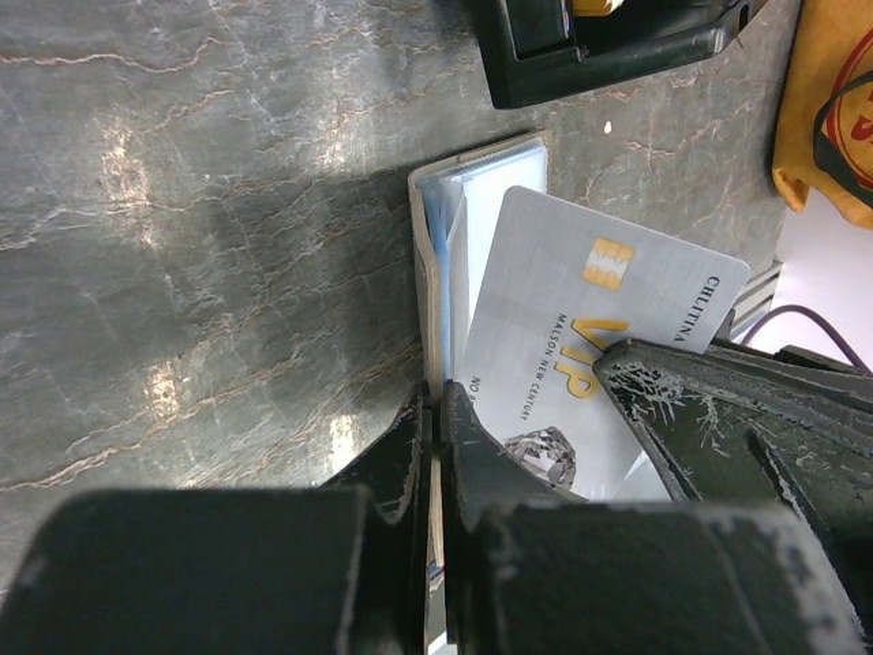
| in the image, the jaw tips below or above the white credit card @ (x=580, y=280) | below |
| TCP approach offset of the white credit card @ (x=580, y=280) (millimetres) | 7 |
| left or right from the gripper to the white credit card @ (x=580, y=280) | right |
